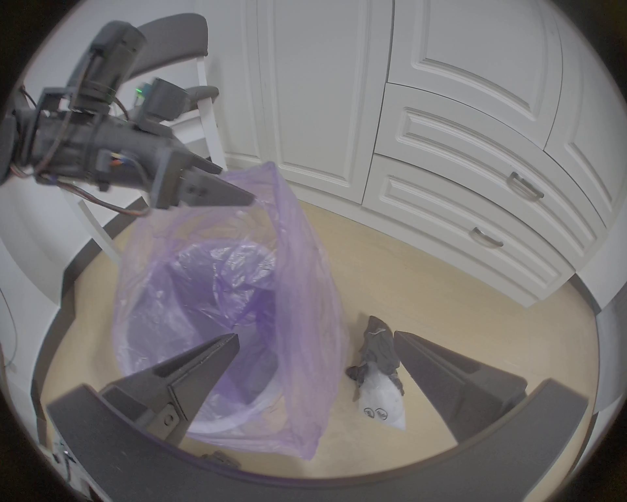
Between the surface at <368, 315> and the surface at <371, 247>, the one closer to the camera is the surface at <368, 315>.
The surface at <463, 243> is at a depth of 404 millimetres.
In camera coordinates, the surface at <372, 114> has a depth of 333 millimetres.
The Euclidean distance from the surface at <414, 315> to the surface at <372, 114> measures 524 millimetres.
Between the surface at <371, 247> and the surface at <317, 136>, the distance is 391 millimetres.
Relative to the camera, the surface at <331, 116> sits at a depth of 388 millimetres.
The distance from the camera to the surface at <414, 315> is 385 millimetres.
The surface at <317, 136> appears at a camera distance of 453 millimetres.
